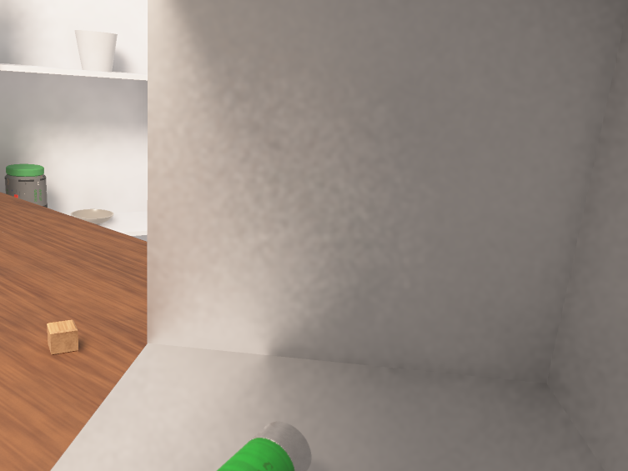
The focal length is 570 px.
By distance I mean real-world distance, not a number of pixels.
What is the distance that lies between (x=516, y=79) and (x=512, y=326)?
0.18 metres

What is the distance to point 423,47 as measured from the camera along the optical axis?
0.39 meters

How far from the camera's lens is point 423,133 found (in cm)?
40.4

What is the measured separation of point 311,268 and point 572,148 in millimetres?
205

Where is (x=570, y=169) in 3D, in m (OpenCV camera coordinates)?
(0.181, -0.047, 0.404)

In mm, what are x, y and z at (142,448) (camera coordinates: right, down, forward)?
(-100, 125, 331)

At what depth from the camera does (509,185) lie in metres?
0.41

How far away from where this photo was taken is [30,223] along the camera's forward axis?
811 mm

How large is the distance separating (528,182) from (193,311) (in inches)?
10.66

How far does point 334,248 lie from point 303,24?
161mm

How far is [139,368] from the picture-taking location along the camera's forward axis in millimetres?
420

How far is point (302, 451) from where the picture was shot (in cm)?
30.1

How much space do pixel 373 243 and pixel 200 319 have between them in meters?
0.15

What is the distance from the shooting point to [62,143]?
1237mm

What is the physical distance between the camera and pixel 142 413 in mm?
364

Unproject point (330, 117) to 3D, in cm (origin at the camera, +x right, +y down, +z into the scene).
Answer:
(1.2, -8.4, 40.4)

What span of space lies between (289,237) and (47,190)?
998 mm

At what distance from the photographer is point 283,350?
17.85 inches
